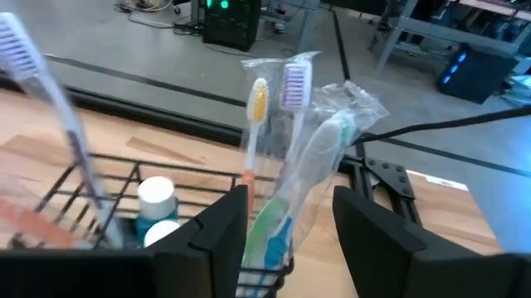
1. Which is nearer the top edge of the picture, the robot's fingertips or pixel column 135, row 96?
pixel column 135, row 96
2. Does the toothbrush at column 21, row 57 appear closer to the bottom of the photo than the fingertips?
no
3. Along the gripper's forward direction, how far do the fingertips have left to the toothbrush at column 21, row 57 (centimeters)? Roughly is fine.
5
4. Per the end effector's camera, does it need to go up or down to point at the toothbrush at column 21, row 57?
up
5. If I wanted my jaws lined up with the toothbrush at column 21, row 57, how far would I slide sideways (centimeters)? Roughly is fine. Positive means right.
-14
